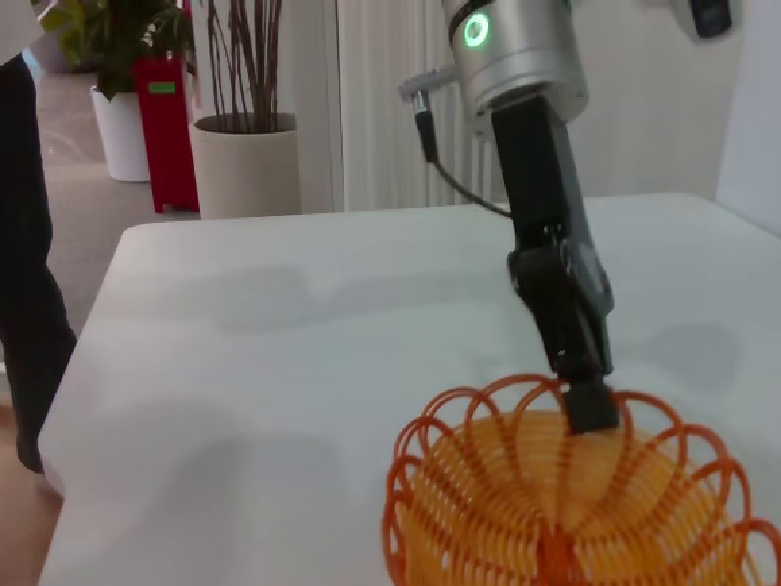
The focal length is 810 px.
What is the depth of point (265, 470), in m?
0.432
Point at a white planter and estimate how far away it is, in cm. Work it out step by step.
Position in the image: (247, 174)
Edges: (196, 169), (297, 162)
Apparent size = sqrt((297 - 196)**2 + (169 - 162)**2) = 101 px
Actual size ~ 29.8 cm
Depth = focal length * actual size / apparent size = 810 * 29.8 / 101 = 239.0 cm
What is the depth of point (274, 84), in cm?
238.1
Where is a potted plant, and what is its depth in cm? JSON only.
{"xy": [244, 145], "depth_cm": 238.1}
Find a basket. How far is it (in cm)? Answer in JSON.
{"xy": [495, 540], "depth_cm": 34.9}
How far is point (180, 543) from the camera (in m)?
0.379
